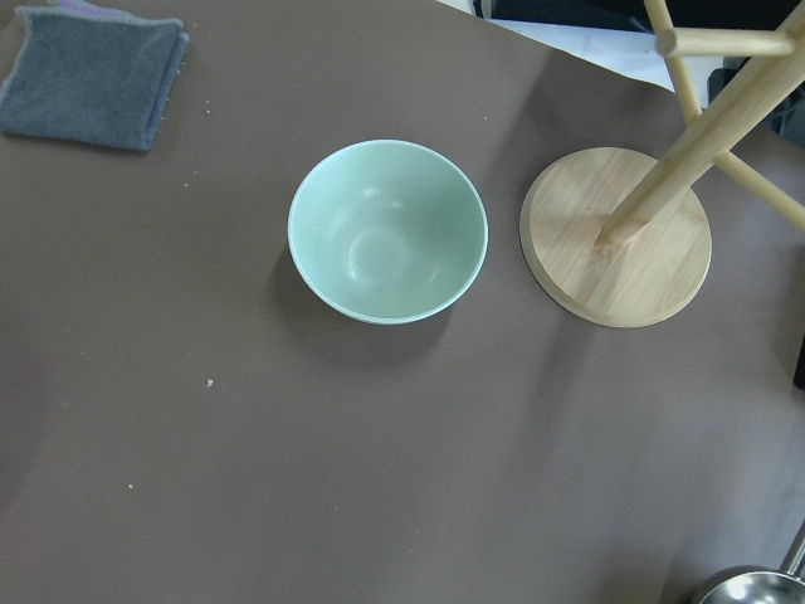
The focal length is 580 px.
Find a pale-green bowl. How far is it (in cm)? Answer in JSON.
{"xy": [386, 220], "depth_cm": 43.7}
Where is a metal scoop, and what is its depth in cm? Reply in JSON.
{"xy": [759, 585], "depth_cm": 35.7}
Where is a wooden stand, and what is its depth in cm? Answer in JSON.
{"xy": [613, 223], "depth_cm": 43.0}
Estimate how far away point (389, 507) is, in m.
0.391
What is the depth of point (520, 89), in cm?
49.7
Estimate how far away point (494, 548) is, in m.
0.388
